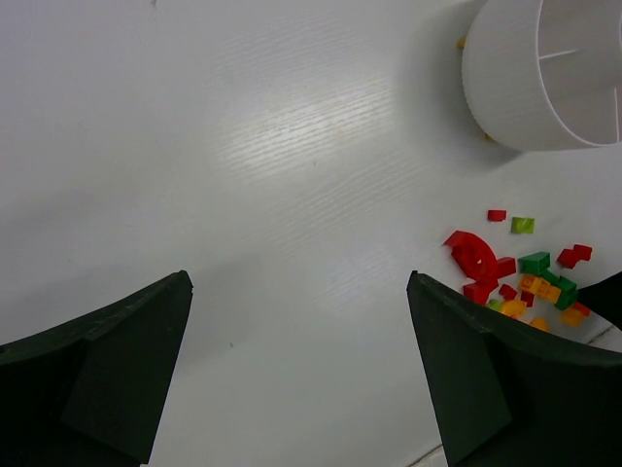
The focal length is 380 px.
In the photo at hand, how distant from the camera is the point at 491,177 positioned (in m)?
0.37

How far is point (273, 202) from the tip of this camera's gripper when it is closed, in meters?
0.16

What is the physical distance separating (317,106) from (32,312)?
0.835 ft

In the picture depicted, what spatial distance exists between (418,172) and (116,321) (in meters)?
0.30

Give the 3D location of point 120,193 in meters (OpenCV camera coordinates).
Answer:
(-0.137, -0.029, 0.267)

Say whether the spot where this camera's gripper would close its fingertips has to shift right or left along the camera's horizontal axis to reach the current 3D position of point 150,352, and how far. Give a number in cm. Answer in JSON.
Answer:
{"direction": "left", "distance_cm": 4.3}

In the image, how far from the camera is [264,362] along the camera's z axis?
318 mm

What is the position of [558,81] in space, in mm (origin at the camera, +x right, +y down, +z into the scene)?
(195, -122, 301)

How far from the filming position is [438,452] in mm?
390

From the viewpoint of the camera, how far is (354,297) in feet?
1.11

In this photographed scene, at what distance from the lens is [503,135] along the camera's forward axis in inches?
12.75

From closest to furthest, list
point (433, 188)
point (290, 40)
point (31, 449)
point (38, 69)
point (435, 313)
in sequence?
point (31, 449), point (435, 313), point (38, 69), point (290, 40), point (433, 188)

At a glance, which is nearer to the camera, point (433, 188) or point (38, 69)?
point (38, 69)

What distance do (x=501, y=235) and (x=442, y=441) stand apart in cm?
31.6

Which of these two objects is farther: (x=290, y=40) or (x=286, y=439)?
(x=286, y=439)

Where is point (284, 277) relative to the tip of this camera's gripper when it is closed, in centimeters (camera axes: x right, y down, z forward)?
(-1.8, 1.8, 16.5)

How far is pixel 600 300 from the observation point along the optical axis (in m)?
0.40

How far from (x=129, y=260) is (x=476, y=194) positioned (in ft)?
1.02

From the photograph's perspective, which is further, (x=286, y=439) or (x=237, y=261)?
(x=286, y=439)

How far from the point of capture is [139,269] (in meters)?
0.28

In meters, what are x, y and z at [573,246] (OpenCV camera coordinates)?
(0.290, 0.014, 0.421)

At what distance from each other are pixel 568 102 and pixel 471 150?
3.26 inches

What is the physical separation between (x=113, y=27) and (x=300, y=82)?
0.439ft

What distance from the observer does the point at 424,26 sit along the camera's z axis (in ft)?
1.07

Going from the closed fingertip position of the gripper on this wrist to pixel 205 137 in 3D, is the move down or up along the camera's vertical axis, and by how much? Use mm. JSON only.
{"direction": "up", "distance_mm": 90}

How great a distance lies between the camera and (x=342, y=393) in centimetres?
34.7

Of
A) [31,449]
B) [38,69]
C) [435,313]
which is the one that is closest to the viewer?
[31,449]
